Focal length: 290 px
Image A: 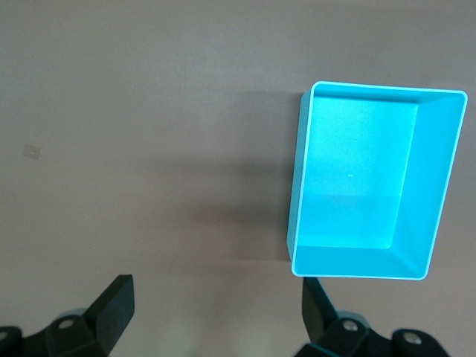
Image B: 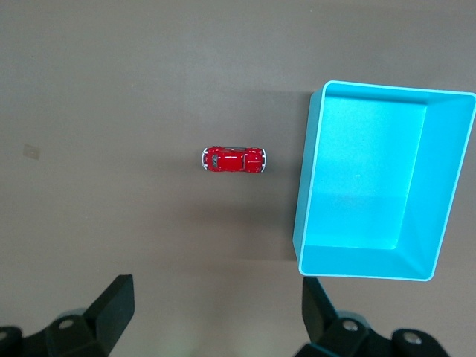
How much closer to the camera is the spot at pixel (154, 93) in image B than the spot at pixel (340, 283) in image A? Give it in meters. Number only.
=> 0.087
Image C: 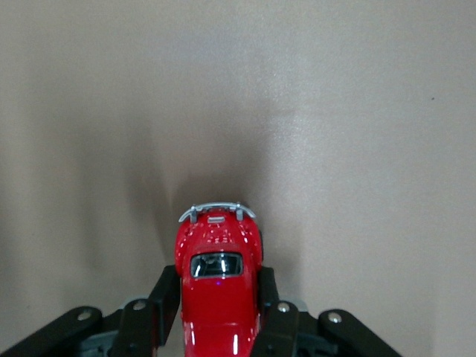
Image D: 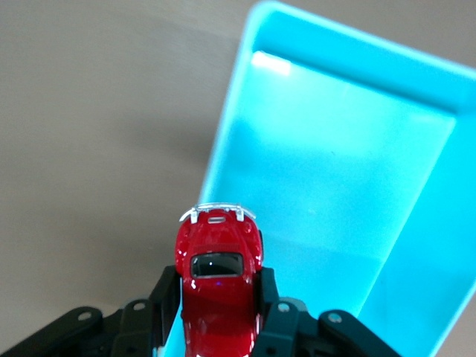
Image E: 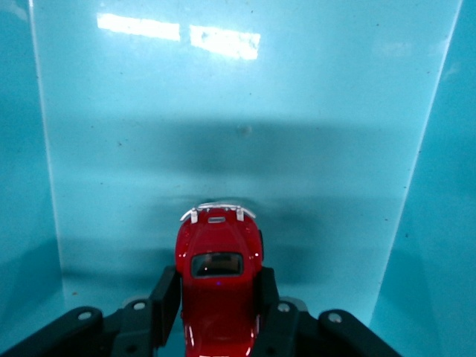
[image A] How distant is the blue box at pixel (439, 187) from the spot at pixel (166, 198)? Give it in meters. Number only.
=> 0.465
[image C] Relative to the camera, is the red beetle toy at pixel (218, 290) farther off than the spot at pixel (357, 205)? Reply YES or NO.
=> NO.
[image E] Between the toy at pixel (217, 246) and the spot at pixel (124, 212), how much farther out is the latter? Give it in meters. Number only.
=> 0.042
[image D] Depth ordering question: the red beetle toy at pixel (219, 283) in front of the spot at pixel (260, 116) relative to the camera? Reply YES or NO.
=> YES.
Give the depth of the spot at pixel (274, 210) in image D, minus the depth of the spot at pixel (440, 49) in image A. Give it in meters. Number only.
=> -0.197
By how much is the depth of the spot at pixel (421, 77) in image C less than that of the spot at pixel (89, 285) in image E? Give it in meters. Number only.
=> 0.042
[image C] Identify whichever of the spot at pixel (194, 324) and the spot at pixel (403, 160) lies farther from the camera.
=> spot at pixel (403, 160)
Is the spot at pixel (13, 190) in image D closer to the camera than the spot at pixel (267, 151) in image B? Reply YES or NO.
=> YES.
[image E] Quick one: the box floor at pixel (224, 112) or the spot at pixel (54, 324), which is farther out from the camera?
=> box floor at pixel (224, 112)
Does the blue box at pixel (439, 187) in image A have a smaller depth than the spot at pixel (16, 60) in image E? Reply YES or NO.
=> NO.
